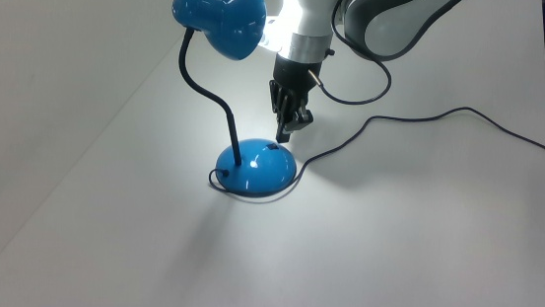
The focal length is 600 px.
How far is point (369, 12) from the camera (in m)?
0.79
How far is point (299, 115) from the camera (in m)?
0.97
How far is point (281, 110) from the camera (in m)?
1.00
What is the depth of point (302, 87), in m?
0.94
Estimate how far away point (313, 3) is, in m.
0.86
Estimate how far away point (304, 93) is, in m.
0.95
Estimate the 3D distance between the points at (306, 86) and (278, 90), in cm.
6.6
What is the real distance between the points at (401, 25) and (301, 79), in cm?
20.1
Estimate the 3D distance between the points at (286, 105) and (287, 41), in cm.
12.3
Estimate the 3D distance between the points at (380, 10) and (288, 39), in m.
0.16
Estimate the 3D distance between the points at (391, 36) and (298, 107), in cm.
22.2
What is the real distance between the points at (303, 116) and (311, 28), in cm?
15.3
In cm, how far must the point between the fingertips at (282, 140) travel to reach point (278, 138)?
1.7
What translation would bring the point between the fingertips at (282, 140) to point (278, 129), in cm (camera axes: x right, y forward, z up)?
-0.8, -1.7, 2.0
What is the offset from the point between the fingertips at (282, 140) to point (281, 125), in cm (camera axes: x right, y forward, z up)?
-0.5, -3.5, 2.8
